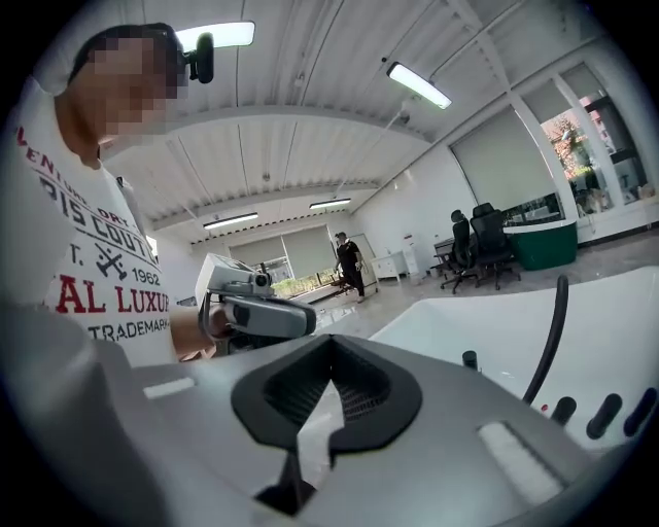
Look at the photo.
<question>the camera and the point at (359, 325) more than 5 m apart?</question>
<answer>No</answer>
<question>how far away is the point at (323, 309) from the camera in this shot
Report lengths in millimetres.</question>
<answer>Approximately 3837 mm</answer>
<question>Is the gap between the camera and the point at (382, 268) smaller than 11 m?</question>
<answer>Yes</answer>
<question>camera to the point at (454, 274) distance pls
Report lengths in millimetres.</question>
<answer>Approximately 2478 mm</answer>
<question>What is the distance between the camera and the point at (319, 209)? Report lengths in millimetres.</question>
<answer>Approximately 4568 mm</answer>
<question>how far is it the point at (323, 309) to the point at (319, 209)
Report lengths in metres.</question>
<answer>Approximately 2.905 m</answer>
